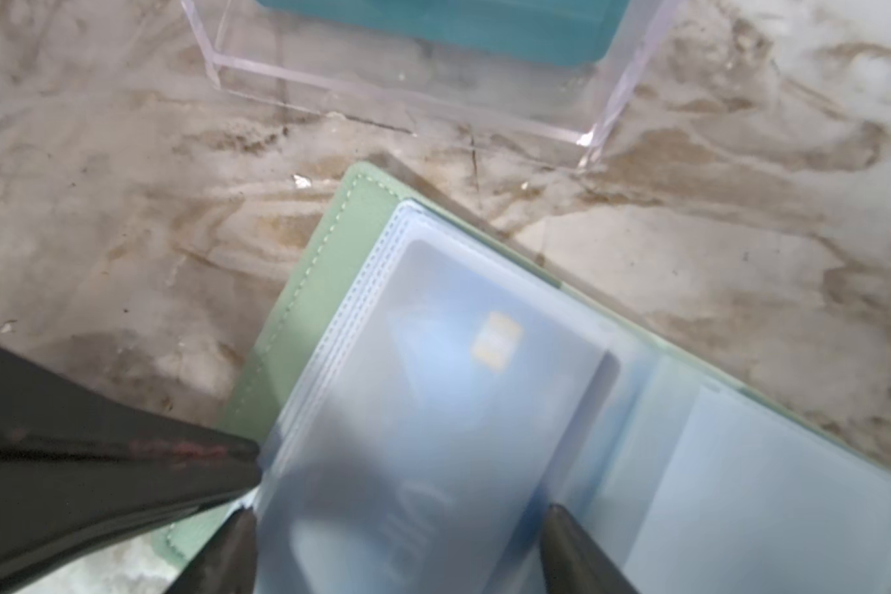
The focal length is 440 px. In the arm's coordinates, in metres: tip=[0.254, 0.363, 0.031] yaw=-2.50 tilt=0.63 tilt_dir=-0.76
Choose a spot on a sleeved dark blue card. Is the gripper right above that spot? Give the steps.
Sleeved dark blue card: at (458, 382)
Going straight down, the gripper lands at: (394, 525)
Error right in the image ≈ 0.014 m
Error up in the image ≈ 0.029 m
Image right, in the arm's axes = (cos(yaw), sin(yaw)) = (cos(-2.50), sin(-2.50)) = (-0.801, -0.598)
Image up, in the arm's axes = (-sin(yaw), cos(yaw)) = (0.598, -0.801)
Move = error right × image right + error up × image up = 0.014 × (-0.801, -0.598) + 0.029 × (0.598, -0.801) = (0.006, -0.032) m
Goal = tip + move = (0.254, 0.363) + (0.006, -0.032) = (0.260, 0.331) m
Distance to move = √(0.006² + (-0.032)²) = 0.033 m
Lined up (within 0.02 m)? 0.033 ≥ 0.02, so no
